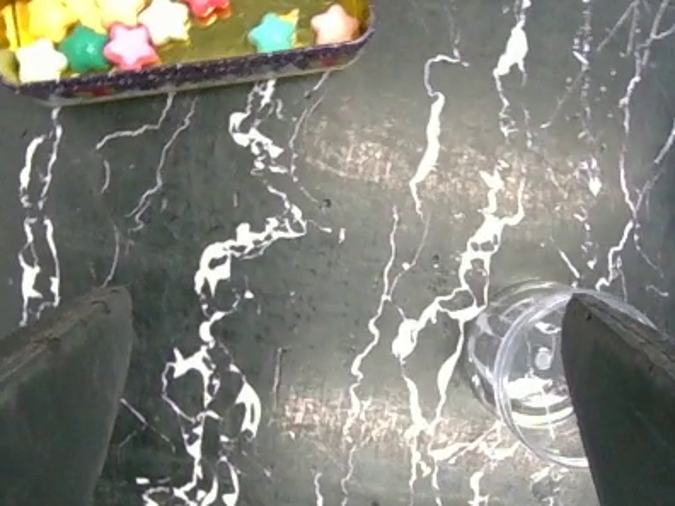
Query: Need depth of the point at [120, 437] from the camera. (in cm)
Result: That's 38.0 centimeters.
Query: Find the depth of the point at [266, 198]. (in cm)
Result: Close to 38.0 centimeters.
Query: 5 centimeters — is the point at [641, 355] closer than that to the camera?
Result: no
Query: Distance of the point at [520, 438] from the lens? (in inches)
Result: It's 15.6 inches away.
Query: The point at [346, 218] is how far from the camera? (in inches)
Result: 15.1 inches, roughly.
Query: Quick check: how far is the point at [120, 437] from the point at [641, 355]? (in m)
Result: About 0.322 meters apart.
